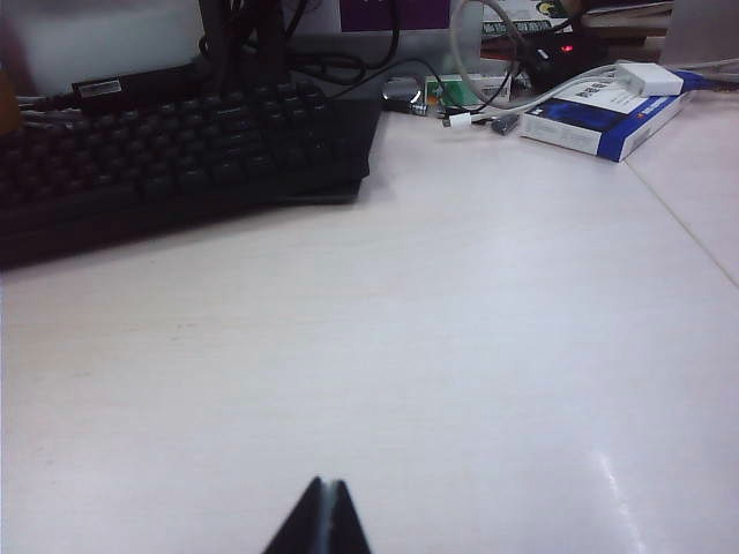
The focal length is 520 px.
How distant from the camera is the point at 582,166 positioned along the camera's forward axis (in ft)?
1.484

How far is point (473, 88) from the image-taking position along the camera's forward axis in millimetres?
563

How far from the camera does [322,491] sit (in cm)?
22.7

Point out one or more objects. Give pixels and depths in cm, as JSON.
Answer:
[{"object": "black keyboard", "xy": [172, 162], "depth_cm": 38.7}]

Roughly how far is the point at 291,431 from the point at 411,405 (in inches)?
2.34

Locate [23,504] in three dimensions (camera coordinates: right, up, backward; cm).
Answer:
(-15.4, -9.8, -22.7)

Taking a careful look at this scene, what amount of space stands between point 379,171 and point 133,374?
0.267m

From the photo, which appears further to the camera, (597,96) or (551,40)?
(551,40)

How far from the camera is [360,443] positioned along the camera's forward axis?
0.800 ft

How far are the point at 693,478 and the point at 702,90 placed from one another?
0.514 metres

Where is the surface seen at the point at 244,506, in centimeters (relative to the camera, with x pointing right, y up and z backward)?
(-5.7, -9.6, -22.2)

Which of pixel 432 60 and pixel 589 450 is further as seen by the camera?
pixel 432 60

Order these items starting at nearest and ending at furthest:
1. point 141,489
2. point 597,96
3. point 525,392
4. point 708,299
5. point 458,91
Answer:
point 141,489 < point 525,392 < point 708,299 < point 597,96 < point 458,91

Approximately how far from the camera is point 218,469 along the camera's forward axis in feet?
0.776

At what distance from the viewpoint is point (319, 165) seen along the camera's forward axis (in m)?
0.397

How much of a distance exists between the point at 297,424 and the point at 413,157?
11.82 inches

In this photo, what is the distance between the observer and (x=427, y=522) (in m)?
0.214

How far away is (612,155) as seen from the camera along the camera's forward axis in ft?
1.485
